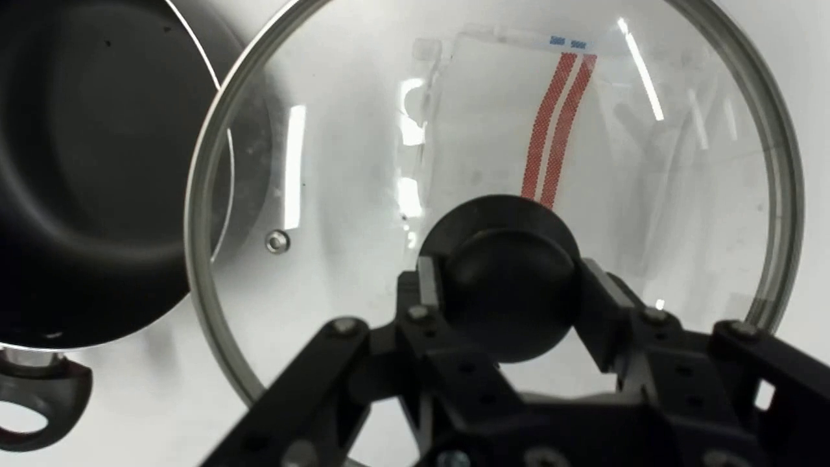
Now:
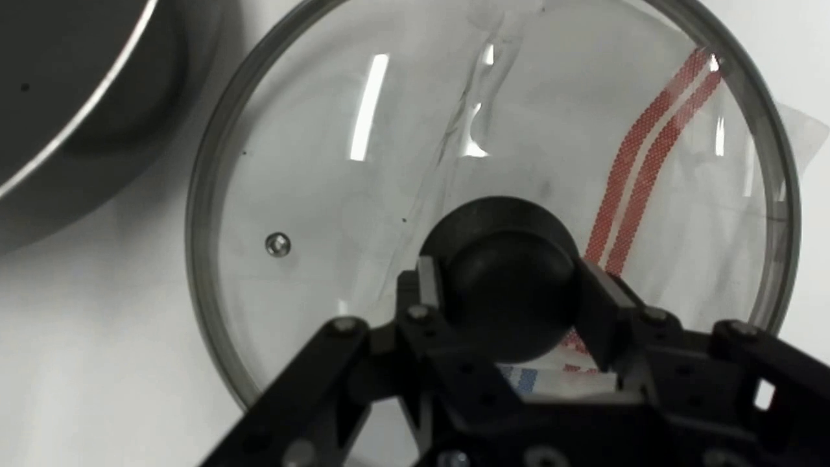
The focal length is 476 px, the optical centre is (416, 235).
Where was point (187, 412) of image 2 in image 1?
[312, 327]
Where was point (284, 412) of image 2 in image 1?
on the gripper
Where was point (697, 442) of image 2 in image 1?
on the gripper
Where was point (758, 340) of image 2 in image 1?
on the gripper
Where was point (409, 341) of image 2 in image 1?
on the gripper
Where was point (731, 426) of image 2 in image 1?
on the gripper
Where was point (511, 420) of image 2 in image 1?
on the gripper
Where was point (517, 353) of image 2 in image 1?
on the gripper
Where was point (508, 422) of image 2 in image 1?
on the gripper
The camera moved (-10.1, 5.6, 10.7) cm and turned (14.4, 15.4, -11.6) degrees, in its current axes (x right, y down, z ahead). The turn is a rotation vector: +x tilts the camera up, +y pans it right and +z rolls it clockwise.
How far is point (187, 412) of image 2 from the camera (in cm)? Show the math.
Same point in image 1: (312, 327)
Lens distortion: small
With the camera's turn undone = (312, 327) rotated by (-14.4, -15.4, 11.6) degrees = (115, 436)
Shift in x = 115 - 187 = -72 px
Pixels from centre = 115 - 416 = -301 px
Depth = (focal length * move right - pixels from centre * move ahead) / shift = (476 * (-10.1) - (-301) * 10.7) / (-72) = (-4807.6 - (-3220.7)) / (-72) = -1586.9 / (-72) = 22.0 cm
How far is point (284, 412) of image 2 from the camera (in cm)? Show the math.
Same point in image 1: it moves with the camera, so can't triangulate
Depth: about 9.0 cm
